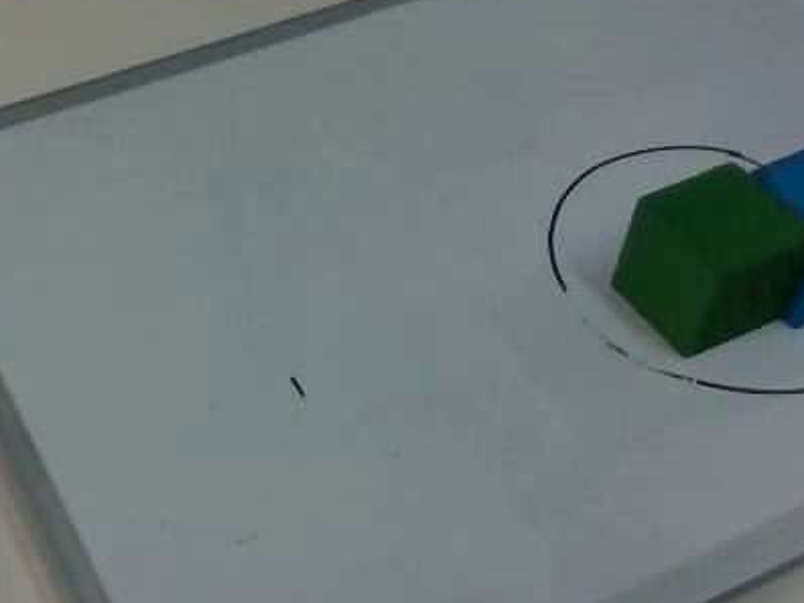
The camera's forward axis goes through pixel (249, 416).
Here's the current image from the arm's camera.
Input: Relative to the camera, what is the 3D location of the circle? Give three values in millimeters along the axes x right, y up, z backward.
Output: (213, 22, -508)
